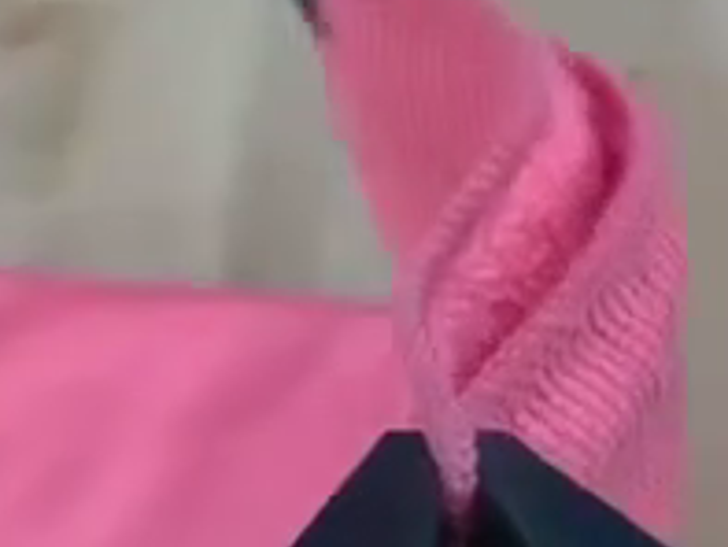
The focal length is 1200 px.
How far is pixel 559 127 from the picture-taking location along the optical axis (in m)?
0.145

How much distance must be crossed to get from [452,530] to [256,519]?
6.41 inches

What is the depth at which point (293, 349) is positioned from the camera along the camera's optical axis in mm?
281

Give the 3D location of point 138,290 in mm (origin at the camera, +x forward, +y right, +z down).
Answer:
(299, -56, 4)

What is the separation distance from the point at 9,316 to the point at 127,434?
4.9 centimetres

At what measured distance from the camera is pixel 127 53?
0.372 m

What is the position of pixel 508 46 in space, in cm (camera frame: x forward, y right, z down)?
(15.3, 1.8, -2.9)

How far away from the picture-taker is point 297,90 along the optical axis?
35.6 centimetres

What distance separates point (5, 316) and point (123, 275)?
0.032 metres

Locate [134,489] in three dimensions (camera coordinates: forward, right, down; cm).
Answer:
(25.7, -5.0, 4.7)

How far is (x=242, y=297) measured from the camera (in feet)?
0.965

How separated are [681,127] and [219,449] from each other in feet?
0.538

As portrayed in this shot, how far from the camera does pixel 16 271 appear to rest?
30.8 centimetres

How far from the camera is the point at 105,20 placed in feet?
1.263

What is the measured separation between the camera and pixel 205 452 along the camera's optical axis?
10.34 inches

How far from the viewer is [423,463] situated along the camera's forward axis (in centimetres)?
9.8
